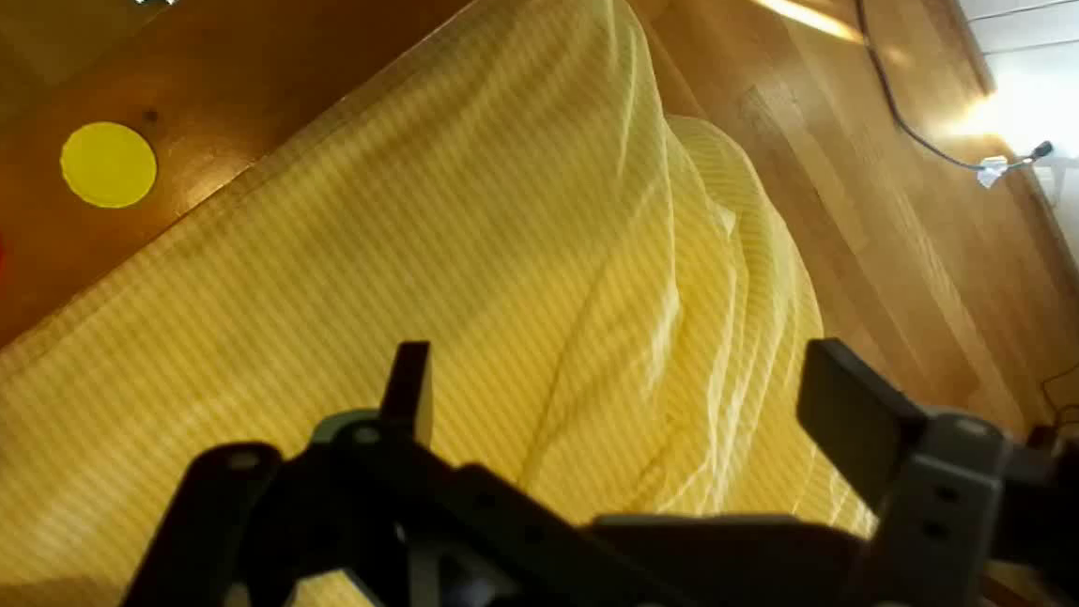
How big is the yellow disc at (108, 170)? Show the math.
Real span ≈ 4.4 cm
Opposite edges: (108, 122), (108, 208)
Span in pixels = 208 - 122 = 86 px
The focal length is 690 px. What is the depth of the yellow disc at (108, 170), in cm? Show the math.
Depth = focal length × real span / span in pixels = 690 × 4.4 / 86 = 35.3 cm
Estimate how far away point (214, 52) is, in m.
0.364
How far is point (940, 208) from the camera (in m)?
1.718
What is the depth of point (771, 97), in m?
1.544
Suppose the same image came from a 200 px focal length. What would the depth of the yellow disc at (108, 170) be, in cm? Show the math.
Depth = focal length × real span / span in pixels = 200 × 4.4 / 86 = 10.2 cm
